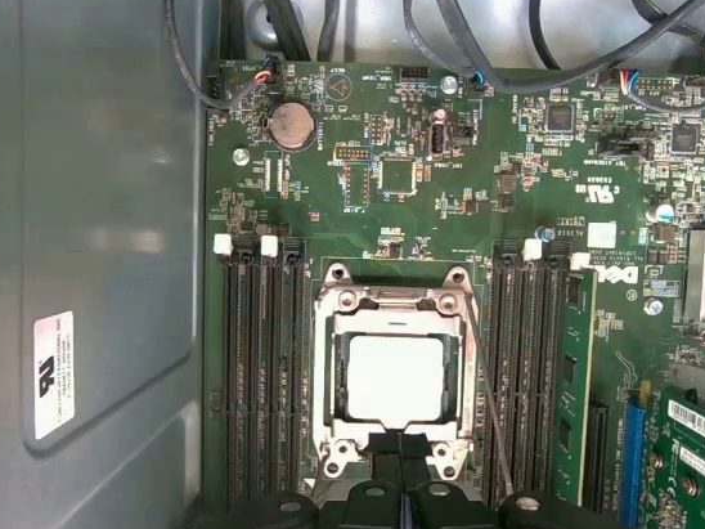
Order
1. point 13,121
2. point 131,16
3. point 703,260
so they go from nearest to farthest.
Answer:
point 13,121, point 131,16, point 703,260

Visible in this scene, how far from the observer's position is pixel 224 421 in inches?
9.65

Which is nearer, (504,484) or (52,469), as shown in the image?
(52,469)

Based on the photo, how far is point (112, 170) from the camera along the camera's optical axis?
16.2 cm

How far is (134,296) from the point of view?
18.1cm

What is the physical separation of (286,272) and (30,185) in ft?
0.424

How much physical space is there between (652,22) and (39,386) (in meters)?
0.269

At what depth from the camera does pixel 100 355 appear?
160mm

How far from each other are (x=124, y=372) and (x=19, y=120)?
0.090m

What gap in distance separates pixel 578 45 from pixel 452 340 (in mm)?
157

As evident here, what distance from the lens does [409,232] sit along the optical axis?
0.787 ft

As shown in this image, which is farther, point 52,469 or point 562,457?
point 562,457

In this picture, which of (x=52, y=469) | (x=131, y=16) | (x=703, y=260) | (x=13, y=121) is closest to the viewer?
(x=13, y=121)

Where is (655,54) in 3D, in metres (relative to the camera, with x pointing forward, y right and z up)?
(0.241, 0.148, 0.103)

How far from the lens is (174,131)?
0.690 feet

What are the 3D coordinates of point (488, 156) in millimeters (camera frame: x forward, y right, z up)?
(236, 64, 51)

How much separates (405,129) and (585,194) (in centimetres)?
9.0

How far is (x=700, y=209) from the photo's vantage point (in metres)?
0.233

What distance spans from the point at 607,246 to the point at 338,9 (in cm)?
17.4

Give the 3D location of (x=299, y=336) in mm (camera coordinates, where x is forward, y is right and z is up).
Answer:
(243, -25, -34)

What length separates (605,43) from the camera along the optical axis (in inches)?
9.55

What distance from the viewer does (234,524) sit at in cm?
10.2

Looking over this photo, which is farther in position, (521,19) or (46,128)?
(521,19)
